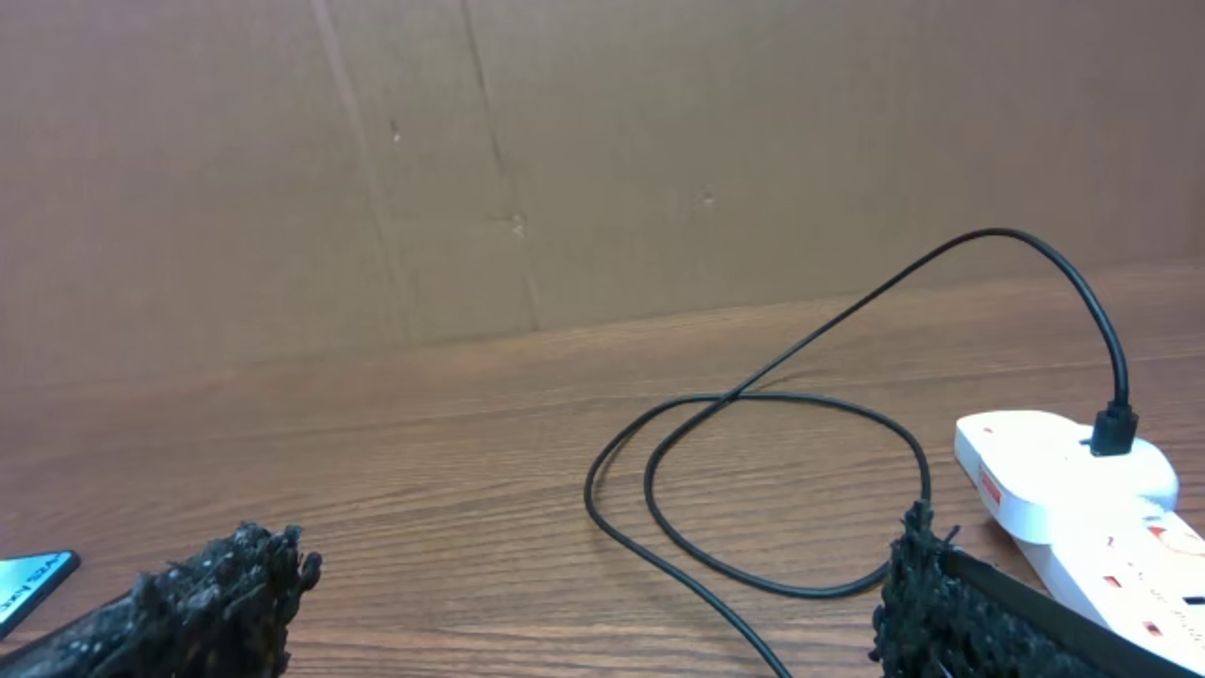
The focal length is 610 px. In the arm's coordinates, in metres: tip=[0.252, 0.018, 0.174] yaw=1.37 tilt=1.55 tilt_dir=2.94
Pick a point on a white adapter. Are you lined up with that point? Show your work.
White adapter: at (1081, 505)
Where the gripper would land if lowered vertically: below the picture
Gap right in the picture ≈ 0.189 m
Gap up in the picture ≈ 0.138 m
Picture right, in the arm's axes = (cos(yaw), sin(yaw)) = (cos(1.37), sin(1.37)) = (0.199, 0.980)
Picture up, in the arm's axes = (-sin(yaw), cos(yaw)) = (-0.980, 0.199)
Move = gap right * picture right + gap up * picture up = 0.189 * (0.199, 0.980) + 0.138 * (-0.980, 0.199) = (-0.098, 0.213) m
New position = tip + move = (0.252, 0.018) + (-0.098, 0.213) = (0.154, 0.231) m
Distance to move = sqrt((-0.098)^2 + 0.213^2) = 0.234 m
Lined up (within 0.02 m)? 0.234 >= 0.02, so no
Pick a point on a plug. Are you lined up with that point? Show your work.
Plug: at (1115, 430)
Where the gripper would land if lowered vertically: below the picture
Gap right in the picture ≈ 0.210 m
Gap up in the picture ≈ 0.154 m
Picture right, in the arm's axes = (cos(yaw), sin(yaw)) = (cos(1.37), sin(1.37)) = (0.199, 0.980)
Picture up, in the arm's axes = (-sin(yaw), cos(yaw)) = (-0.980, 0.199)
Move = gap right * picture right + gap up * picture up = 0.210 * (0.199, 0.980) + 0.154 * (-0.980, 0.199) = (-0.109, 0.236) m
New position = tip + move = (0.252, 0.018) + (-0.109, 0.236) = (0.143, 0.254) m
Distance to move = sqrt((-0.109)^2 + 0.236^2) = 0.260 m
Lined up (within 0.02 m)? 0.260 >= 0.02, so no
